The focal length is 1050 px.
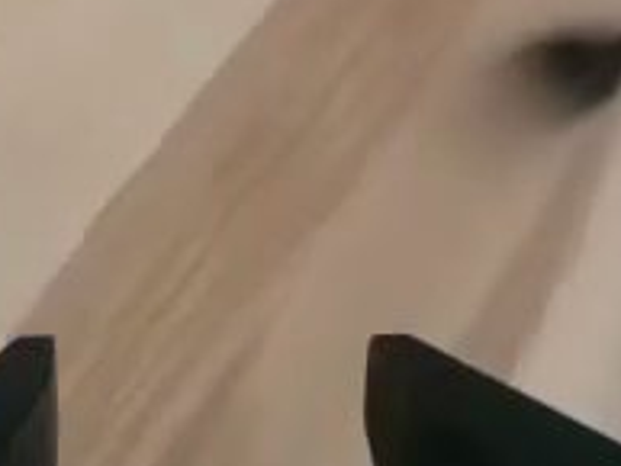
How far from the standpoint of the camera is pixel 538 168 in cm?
30.7

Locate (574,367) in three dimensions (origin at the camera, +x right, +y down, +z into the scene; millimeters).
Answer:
(66, 35, 288)

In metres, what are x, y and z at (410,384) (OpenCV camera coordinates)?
(0.008, 0.013, 0.097)

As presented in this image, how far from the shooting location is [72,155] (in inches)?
9.81

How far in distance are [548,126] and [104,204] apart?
5.33 inches

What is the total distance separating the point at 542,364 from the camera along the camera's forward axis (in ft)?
0.932

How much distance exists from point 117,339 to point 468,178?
0.364 ft

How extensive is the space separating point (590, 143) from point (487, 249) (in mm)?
53

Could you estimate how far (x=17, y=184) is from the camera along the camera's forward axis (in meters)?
0.241

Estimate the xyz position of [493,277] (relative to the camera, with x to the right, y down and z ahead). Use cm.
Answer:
(4.6, 1.2, 28.8)

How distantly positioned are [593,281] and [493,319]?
3.5 cm

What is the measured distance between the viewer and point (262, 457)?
0.243 m

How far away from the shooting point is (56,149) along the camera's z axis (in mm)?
248

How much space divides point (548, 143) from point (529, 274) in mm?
43

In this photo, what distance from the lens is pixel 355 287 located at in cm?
26.9

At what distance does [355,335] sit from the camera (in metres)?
0.264

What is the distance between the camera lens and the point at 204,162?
0.866 ft
